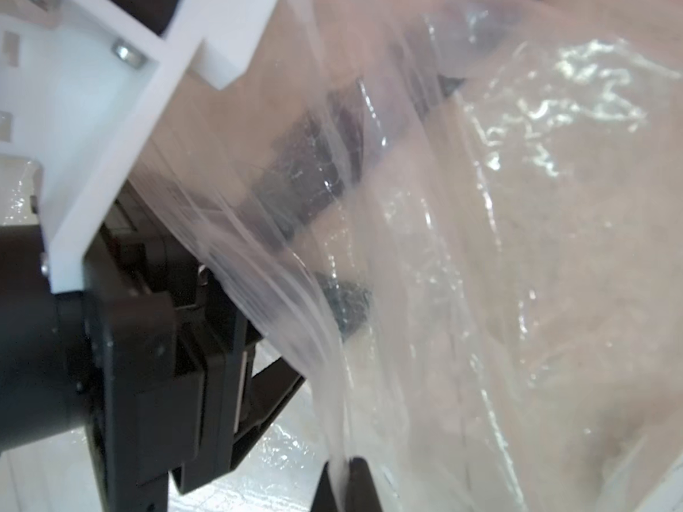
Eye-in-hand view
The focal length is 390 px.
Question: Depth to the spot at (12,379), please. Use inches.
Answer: around 3.4in

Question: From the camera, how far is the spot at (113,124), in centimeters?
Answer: around 8.2cm

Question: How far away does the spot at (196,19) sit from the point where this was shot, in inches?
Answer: around 3.3in

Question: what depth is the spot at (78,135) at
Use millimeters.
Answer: around 86mm

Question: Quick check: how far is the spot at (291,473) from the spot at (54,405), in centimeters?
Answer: around 16.3cm

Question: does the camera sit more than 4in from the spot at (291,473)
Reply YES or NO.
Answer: YES

